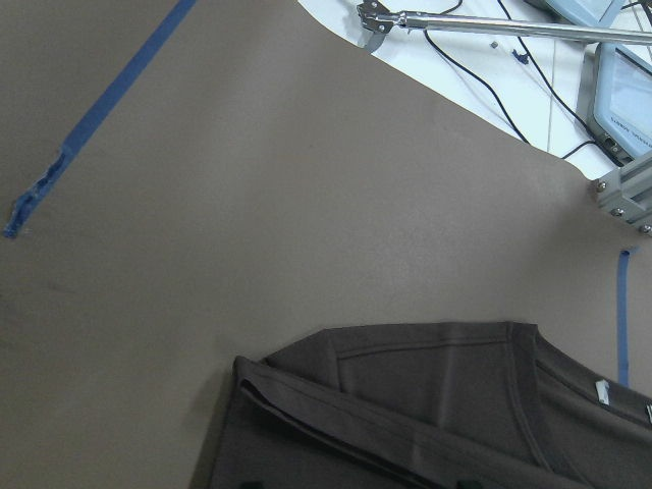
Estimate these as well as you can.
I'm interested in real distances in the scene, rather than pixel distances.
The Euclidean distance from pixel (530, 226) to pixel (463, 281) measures 0.092 metres.
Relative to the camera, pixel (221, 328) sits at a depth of 0.252 metres.
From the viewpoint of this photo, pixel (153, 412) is 0.224 metres away.
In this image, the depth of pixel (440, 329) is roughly 0.304 metres.
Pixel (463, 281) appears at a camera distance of 0.327 metres.
